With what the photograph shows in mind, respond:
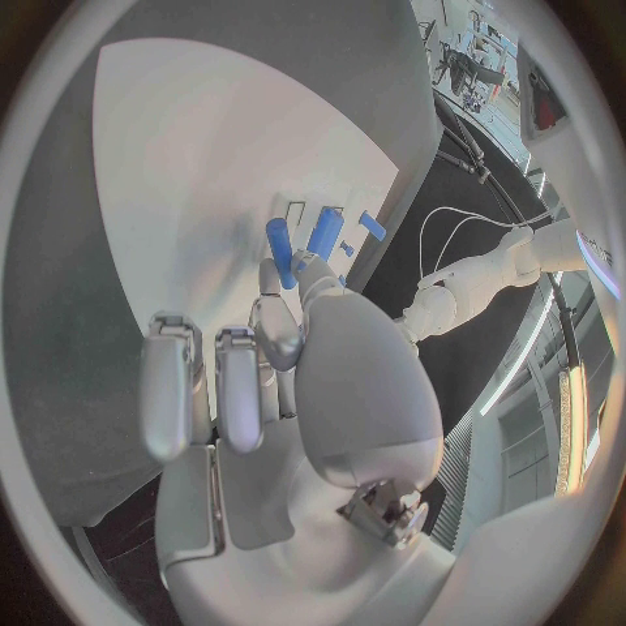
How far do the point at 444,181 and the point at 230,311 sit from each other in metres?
0.816

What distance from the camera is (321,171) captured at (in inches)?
5.39

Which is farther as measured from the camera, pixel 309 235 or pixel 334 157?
pixel 309 235

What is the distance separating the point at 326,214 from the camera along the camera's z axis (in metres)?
0.148

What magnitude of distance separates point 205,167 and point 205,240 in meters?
0.037

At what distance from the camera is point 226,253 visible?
11.6cm

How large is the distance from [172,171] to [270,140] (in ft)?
0.196

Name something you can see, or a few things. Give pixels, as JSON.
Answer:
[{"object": "small blue peg", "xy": [279, 252]}]

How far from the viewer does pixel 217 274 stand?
120mm

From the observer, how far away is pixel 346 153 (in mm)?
143

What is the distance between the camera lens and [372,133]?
15.0 centimetres

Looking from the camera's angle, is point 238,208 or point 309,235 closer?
point 238,208

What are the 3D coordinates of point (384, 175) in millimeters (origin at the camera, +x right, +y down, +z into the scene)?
(122, -174, 231)

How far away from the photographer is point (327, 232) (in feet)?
0.510

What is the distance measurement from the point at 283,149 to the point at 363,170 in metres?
0.129

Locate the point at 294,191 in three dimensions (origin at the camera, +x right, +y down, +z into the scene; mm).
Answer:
(-10, -79, 129)

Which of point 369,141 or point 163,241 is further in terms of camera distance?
point 369,141

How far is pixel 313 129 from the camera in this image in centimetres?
10.3
